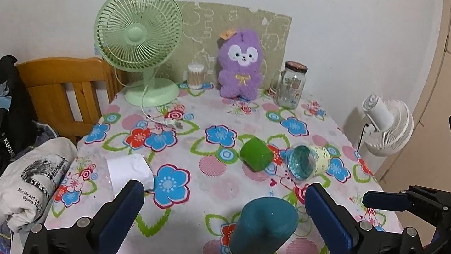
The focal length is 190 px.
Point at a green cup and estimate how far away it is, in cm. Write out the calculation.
Position in the image: (256, 157)
Endpoints: (245, 143), (267, 166)
Size in the image = sqrt((267 - 245)^2 + (166 - 143)^2) = 32 px
Actual size ≈ 6.3 cm
Distance from the camera = focal length * actual size / size in the image = 190 * 6.3 / 32 = 37.4 cm
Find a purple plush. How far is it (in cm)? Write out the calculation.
Position in the image: (242, 67)
Endpoints: (219, 64), (261, 64)
Size in the image = 261 - 219 = 42 px
Actual size ≈ 12.9 cm
Distance from the camera = focal length * actual size / size in the image = 190 * 12.9 / 42 = 58.4 cm
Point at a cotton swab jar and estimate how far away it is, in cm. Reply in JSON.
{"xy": [197, 76], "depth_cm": 61.3}
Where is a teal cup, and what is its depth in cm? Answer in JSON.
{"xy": [262, 228], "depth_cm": 16.7}
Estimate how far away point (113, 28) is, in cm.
34.5
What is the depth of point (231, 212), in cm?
29.0
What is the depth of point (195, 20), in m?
0.547
